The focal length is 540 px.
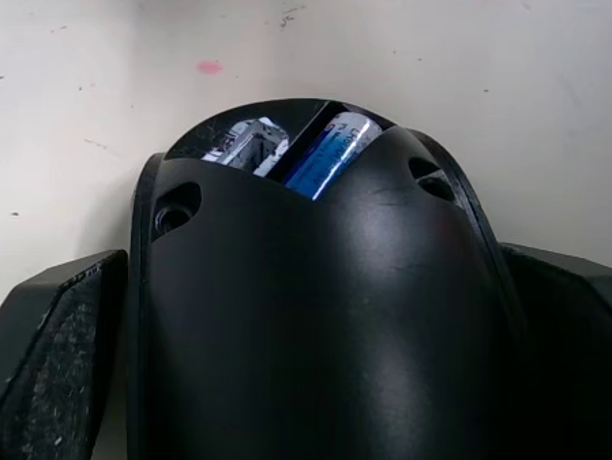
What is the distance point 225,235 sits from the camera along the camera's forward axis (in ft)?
0.273

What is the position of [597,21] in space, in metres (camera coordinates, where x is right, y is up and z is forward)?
(0.085, 0.061, 0.160)

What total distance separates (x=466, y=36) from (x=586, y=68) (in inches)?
1.28

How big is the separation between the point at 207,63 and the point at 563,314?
4.10 inches

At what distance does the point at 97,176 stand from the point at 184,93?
3.3cm

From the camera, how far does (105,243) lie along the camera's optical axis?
0.108 metres

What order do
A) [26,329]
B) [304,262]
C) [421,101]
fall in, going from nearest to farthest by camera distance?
[26,329], [304,262], [421,101]

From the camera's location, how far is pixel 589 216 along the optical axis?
12.0 centimetres

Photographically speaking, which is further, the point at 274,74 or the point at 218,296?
the point at 274,74

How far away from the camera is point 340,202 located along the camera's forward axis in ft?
0.294

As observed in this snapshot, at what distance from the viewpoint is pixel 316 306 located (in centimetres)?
8.0

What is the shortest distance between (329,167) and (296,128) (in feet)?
0.045

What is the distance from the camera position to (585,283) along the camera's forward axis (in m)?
0.076

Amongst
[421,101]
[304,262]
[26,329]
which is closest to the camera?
[26,329]

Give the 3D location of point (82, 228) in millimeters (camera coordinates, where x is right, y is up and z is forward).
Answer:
(-48, 0, 110)

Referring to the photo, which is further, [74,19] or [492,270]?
[74,19]

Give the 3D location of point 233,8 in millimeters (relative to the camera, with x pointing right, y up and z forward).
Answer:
(-21, 65, 154)

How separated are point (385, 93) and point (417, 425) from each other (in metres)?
0.089

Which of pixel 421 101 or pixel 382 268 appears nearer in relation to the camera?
pixel 382 268

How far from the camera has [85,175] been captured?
0.387ft

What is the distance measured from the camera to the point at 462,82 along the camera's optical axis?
141 millimetres

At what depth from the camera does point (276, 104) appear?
4.34 inches

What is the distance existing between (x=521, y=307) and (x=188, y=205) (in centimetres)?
5.7
